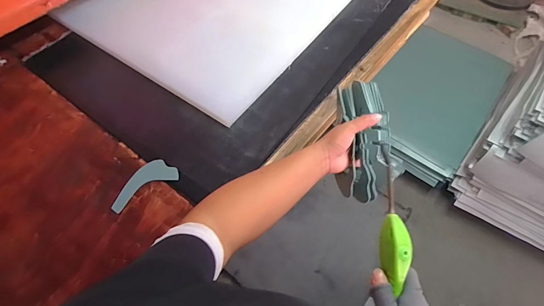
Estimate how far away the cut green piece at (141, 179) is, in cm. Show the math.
Edges: (111, 206), (177, 169)
Physical span parallel to the image plane ≈ 14.1 cm
Span in pixels = √((177 − 111)² + (206 − 169)²) = 76 px
Focal length ≈ 330 px
Depth = focal length × physical span ÷ span in pixels = 330 × 14.1 ÷ 76 = 61.2 cm
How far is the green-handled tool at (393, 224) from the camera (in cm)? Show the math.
Edges: (389, 147), (389, 283)
Physical span parallel to the image plane ≈ 16.8 cm
Span in pixels = 283 − 147 = 136 px
Depth = focal length × physical span ÷ span in pixels = 330 × 16.8 ÷ 136 = 40.8 cm
